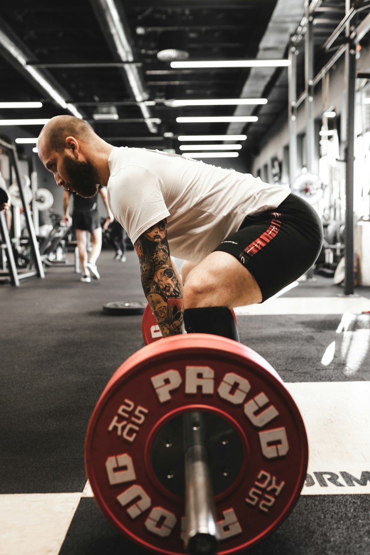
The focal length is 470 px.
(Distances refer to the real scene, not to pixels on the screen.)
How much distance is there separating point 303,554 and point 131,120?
10.7 m

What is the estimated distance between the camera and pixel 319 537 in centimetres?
88

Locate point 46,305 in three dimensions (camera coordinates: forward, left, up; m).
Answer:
(3.93, 1.17, -0.23)

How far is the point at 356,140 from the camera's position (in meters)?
6.36

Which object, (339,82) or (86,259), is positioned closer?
(86,259)

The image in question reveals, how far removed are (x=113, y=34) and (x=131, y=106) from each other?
5.48m

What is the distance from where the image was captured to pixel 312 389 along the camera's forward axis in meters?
1.69

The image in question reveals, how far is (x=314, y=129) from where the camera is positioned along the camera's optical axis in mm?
9125

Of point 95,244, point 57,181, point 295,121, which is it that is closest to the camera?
point 57,181

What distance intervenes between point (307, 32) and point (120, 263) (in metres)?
5.04

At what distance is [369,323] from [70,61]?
7262mm

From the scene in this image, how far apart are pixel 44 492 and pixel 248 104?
1056 centimetres

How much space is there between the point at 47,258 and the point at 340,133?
5.46 m

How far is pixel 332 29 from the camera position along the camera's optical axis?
293 inches

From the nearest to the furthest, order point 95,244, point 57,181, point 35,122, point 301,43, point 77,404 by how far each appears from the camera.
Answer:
point 57,181, point 77,404, point 95,244, point 301,43, point 35,122

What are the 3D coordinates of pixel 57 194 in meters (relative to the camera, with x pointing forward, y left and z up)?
(15.73, 4.31, 2.79)

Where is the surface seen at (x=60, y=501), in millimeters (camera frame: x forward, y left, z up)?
(1013, 271, -487)

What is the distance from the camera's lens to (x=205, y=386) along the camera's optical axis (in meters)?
0.75

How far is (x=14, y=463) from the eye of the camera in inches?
47.1

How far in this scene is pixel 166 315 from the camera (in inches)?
42.8

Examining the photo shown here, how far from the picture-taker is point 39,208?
1330 cm

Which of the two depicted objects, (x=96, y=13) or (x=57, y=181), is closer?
(x=57, y=181)
